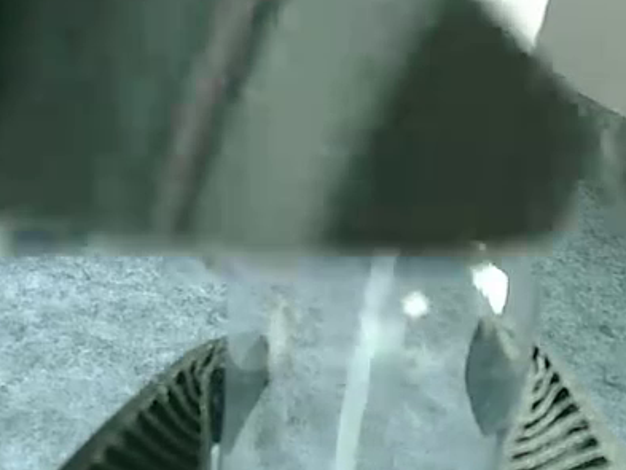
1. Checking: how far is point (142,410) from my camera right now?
9.9 cm
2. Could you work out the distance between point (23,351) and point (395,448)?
15.5 cm
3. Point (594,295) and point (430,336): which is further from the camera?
Point (594,295)
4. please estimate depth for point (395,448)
10.6 cm
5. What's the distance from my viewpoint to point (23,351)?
22.5 cm
